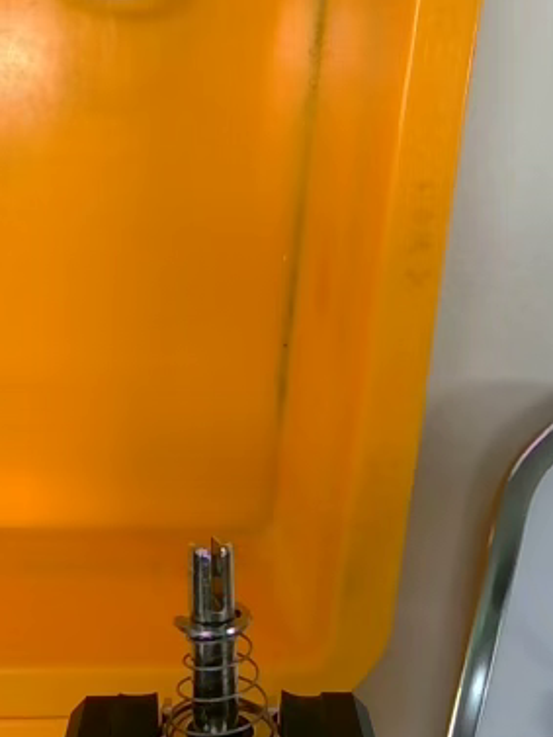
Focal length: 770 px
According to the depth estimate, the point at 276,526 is 26.0 centimetres from the camera.
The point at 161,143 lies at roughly 22.4 centimetres from the camera.
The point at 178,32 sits 21.6 centimetres from the camera.
